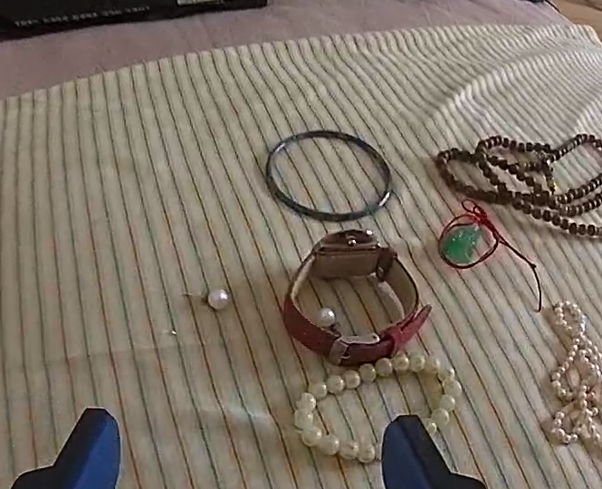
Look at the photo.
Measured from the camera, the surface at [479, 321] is 254 mm away.
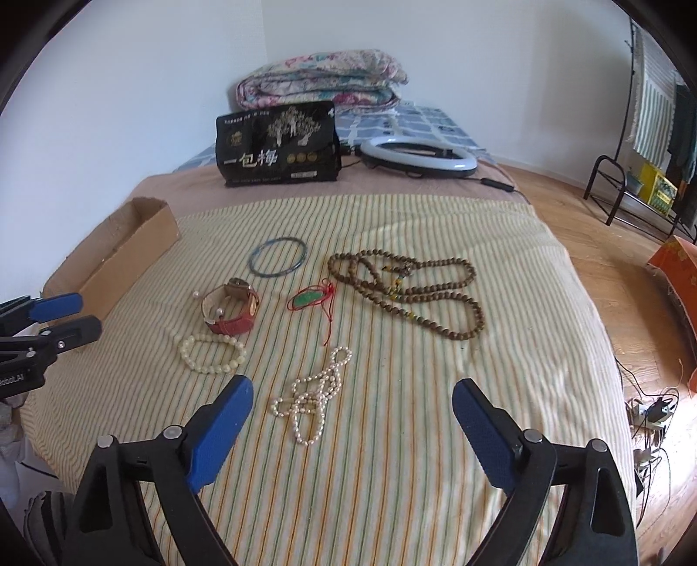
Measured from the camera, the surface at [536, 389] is 181 mm away.
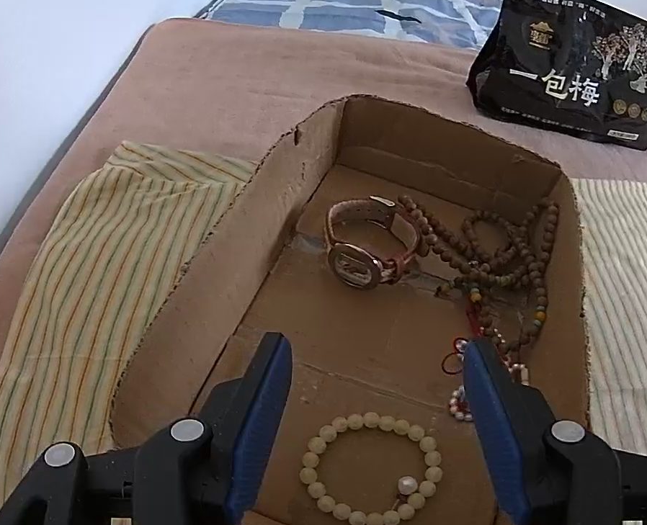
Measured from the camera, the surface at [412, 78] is 452 mm away.
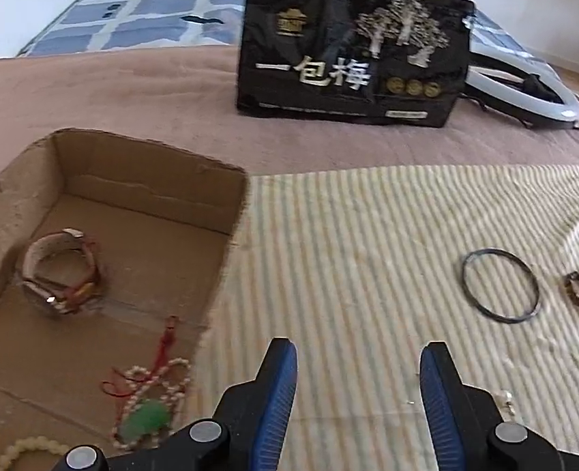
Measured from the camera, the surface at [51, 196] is 286 mm away.
